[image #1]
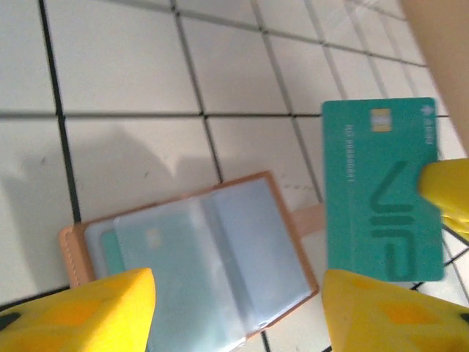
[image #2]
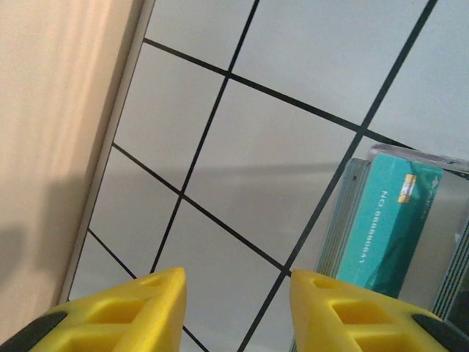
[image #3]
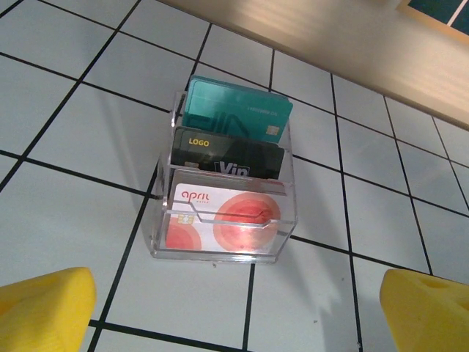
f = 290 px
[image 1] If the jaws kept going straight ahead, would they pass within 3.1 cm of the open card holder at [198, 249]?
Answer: no
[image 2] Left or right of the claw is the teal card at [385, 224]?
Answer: right
